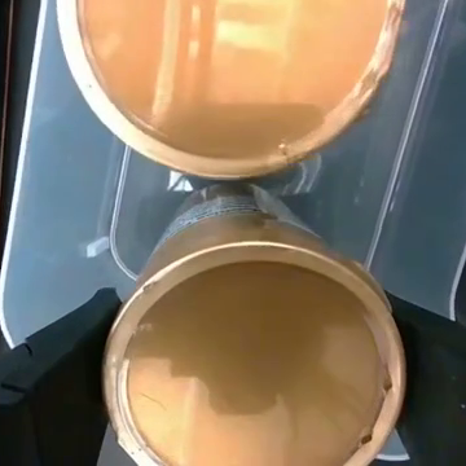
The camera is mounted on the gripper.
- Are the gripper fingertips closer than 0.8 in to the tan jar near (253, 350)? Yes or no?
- no
